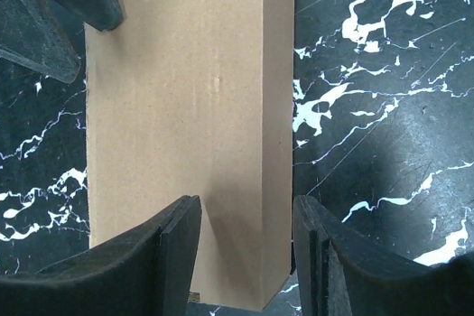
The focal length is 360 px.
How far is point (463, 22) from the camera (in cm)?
17.6
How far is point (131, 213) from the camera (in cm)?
17.4
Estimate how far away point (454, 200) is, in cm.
18.0
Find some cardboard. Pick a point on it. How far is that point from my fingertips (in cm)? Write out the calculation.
Where the fingertips would meet: at (244, 202), depth ≈ 14.9 cm
Cardboard: at (189, 96), depth ≈ 16.3 cm
Ahead = object depth - fingertip depth = 16.3 - 14.9 = 1.4 cm
Right of the fingertips ≈ -2.6 cm
Down from the fingertips ≈ -4.7 cm
Total distance = √(ahead² + right² + down²) = √(1.4² + (-2.6)² + (-4.7)²) = 5.6 cm
